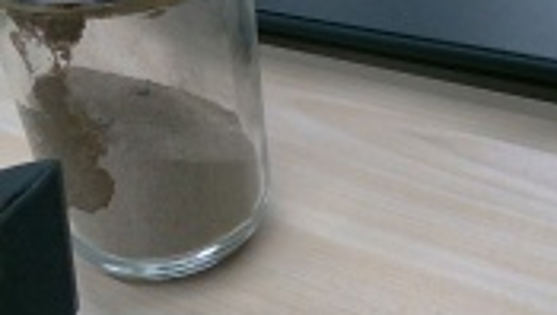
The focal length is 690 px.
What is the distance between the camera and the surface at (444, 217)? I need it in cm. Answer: 27.3 centimetres, roughly.
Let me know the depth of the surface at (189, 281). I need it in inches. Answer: It's about 9.9 inches away.
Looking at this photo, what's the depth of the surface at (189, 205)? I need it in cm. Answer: Its depth is about 22.8 centimetres.
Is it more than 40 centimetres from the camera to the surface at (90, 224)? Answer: no
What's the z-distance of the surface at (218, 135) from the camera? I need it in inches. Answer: About 8.8 inches.
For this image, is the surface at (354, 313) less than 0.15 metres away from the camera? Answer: no
